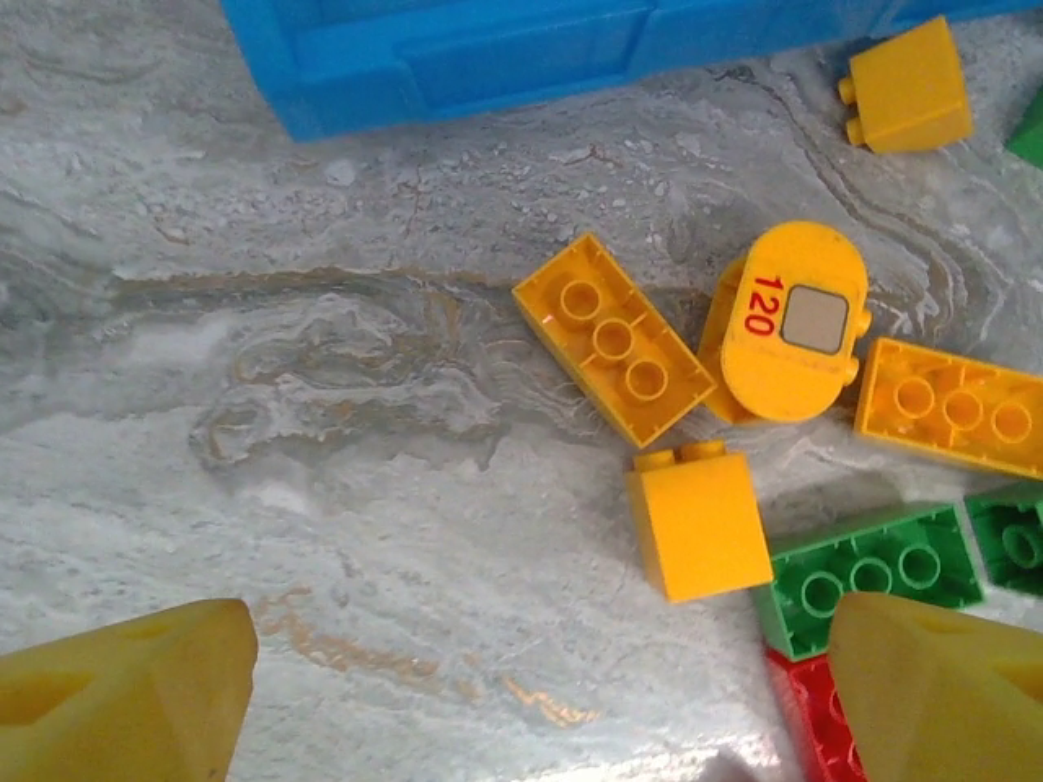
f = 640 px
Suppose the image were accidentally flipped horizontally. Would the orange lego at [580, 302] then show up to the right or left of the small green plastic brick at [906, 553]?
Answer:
right
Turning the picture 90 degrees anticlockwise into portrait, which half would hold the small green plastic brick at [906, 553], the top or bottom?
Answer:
top
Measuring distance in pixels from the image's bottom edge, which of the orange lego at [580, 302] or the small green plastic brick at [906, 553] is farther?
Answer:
the orange lego
